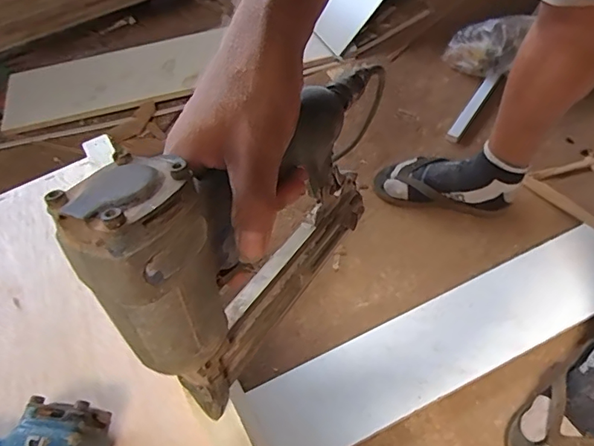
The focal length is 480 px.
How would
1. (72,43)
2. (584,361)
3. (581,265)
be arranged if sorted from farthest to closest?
(72,43) → (581,265) → (584,361)

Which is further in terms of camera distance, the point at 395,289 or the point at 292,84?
the point at 395,289

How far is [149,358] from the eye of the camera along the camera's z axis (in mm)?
230

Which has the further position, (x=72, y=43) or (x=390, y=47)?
(x=72, y=43)

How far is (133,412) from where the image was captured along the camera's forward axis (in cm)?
32.6

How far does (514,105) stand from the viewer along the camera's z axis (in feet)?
2.099

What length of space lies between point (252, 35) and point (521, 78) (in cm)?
48.7

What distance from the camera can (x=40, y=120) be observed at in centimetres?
112.0

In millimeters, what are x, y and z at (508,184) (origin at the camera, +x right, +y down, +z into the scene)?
(348, -63, 786)

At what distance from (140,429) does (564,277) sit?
662mm

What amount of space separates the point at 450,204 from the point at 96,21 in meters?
1.060

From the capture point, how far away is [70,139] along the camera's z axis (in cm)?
110.6

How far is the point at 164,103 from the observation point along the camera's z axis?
1.196m

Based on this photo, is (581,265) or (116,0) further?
(116,0)

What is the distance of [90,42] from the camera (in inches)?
51.47

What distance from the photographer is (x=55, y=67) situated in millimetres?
1216

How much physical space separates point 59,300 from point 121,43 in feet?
3.962

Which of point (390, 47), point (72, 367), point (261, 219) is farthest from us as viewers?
point (390, 47)

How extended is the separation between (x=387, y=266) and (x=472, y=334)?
0.568 ft

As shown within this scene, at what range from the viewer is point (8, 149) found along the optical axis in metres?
1.105

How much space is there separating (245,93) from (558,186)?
0.807m

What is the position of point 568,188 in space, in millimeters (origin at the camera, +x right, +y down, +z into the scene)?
(488, -61, 857)

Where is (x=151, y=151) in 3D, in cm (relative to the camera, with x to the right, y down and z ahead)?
(-33.5, -16.5, 110.1)
